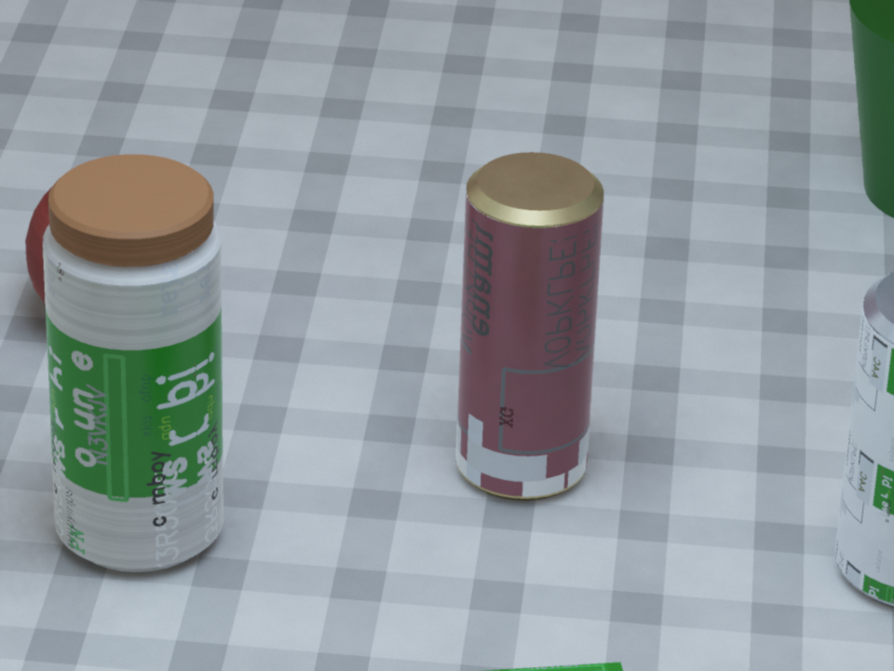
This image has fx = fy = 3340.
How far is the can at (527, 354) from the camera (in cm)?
134.8
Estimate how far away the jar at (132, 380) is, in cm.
129.0
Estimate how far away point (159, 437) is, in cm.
124.6
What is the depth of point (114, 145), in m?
1.564
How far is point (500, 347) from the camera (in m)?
1.291
